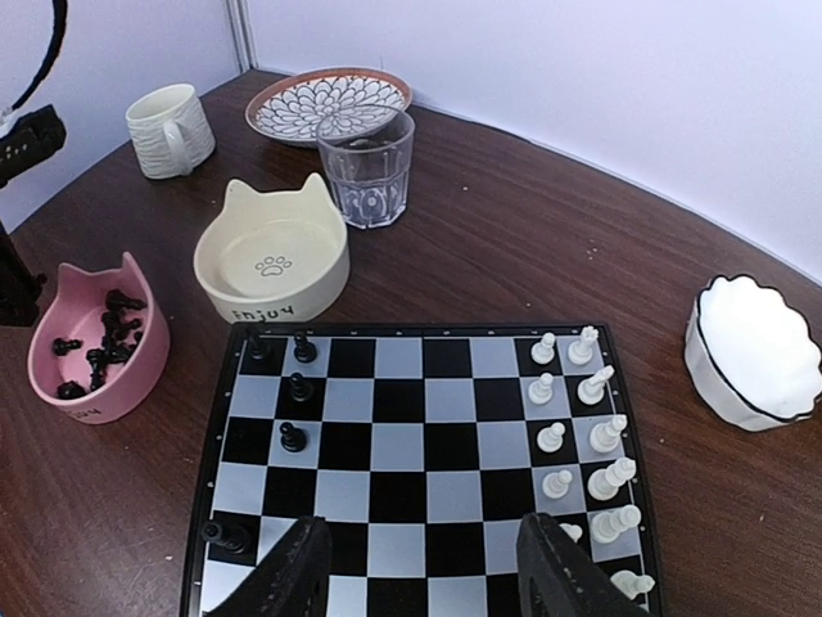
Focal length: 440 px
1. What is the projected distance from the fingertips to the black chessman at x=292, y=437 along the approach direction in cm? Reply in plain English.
The forward distance from the fingertips along the approach axis to the black chessman at x=292, y=437 is 12.7 cm.
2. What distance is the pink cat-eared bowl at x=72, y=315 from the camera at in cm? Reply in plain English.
The photo places the pink cat-eared bowl at x=72, y=315 at a depth of 30.1 cm.
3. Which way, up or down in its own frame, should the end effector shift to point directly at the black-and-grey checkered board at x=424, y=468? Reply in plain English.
For pointing at the black-and-grey checkered board at x=424, y=468, the required vertical shift in the gripper's own frame is down.
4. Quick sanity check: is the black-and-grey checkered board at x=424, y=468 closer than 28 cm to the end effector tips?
Yes
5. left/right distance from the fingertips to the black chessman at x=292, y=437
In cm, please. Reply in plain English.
Relative to the jaws, the side-to-side position of the black chessman at x=292, y=437 is 7.6 cm left.
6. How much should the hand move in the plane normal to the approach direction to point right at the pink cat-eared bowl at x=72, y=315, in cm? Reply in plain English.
In gripper coordinates, pointing the fingers straight at the pink cat-eared bowl at x=72, y=315 calls for a shift of 30.6 cm left and 4.2 cm down.
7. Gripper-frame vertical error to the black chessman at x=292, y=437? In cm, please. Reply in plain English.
The TCP, moving up or down in the gripper frame to center on the black chessman at x=292, y=437, needs to go 8.1 cm down.
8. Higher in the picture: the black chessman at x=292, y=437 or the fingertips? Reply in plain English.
In the picture, the black chessman at x=292, y=437 appears higher than the fingertips.
